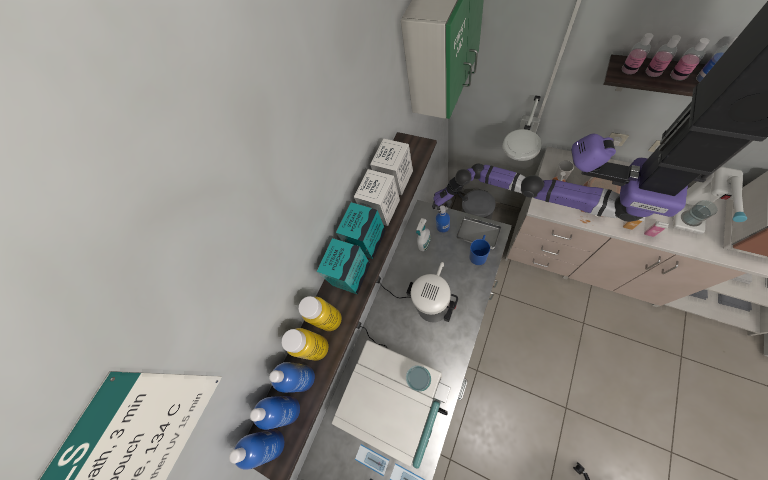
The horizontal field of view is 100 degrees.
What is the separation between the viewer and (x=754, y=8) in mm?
1124

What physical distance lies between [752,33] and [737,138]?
24.7 centimetres

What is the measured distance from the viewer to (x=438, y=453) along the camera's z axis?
148.0cm

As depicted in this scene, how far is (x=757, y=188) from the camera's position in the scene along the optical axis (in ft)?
4.958

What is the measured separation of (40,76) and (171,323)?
1.423ft

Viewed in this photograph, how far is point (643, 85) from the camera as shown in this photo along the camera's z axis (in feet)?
4.370

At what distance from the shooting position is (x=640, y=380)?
2.170 metres

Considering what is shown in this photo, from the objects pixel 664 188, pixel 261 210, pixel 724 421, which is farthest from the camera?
pixel 724 421

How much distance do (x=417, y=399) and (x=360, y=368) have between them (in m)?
0.275

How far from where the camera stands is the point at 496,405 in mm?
2256

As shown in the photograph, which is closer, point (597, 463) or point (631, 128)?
point (631, 128)

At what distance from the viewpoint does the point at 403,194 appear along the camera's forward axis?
1.263 metres

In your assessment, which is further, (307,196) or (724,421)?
(724,421)

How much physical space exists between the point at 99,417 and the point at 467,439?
2224 mm

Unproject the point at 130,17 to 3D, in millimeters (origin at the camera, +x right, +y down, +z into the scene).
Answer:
(-332, -291, 426)

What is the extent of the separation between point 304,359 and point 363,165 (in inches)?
27.71

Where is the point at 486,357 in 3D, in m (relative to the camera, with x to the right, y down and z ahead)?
(0.752, 0.863, 2.389)

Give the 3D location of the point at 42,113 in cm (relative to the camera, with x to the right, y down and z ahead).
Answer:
(-39.6, -14.7, 37.7)

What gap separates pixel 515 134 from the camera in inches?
60.48

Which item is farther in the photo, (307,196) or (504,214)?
(504,214)

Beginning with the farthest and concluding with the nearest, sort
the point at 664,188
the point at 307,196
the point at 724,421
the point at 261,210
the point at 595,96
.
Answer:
the point at 724,421, the point at 595,96, the point at 664,188, the point at 307,196, the point at 261,210

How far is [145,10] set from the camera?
0.439 meters

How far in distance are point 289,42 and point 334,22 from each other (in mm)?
183
